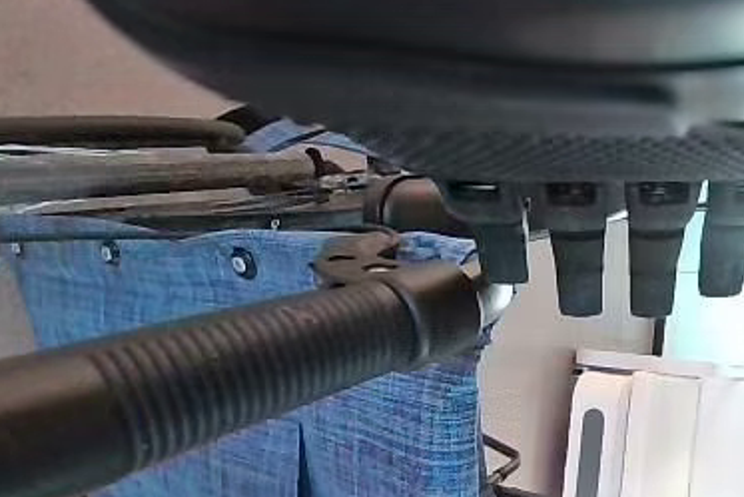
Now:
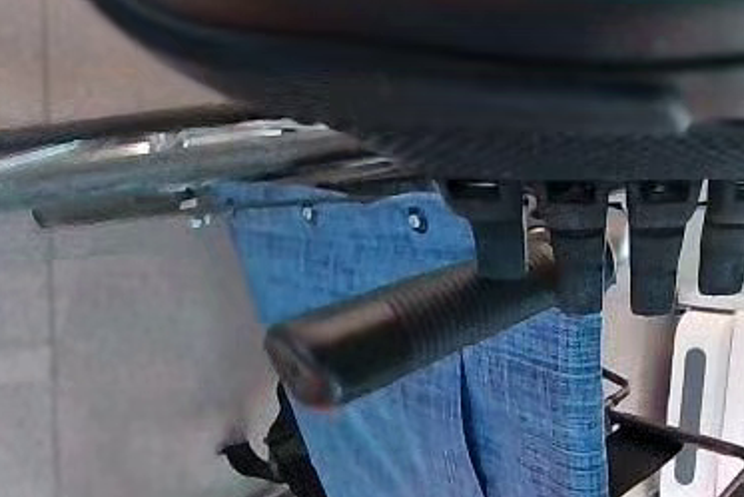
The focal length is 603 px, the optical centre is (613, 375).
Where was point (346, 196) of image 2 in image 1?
[154, 232]
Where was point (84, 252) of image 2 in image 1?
out of view
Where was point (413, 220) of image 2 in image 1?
[238, 263]
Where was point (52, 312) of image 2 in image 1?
out of view
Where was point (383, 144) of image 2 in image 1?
on the gripper
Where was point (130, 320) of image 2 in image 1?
out of view
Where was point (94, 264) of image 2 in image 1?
out of view
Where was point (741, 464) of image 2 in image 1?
out of view
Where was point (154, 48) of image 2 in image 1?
on the gripper
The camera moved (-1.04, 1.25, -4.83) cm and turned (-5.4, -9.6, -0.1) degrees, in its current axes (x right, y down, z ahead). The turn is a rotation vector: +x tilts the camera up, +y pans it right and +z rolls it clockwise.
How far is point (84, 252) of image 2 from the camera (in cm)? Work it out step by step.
In image 1: out of view, so can't triangulate
Estimated depth ≈ 69.6 cm
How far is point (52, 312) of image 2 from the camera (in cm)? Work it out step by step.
In image 1: out of view, so can't triangulate
Estimated depth ≈ 68.4 cm
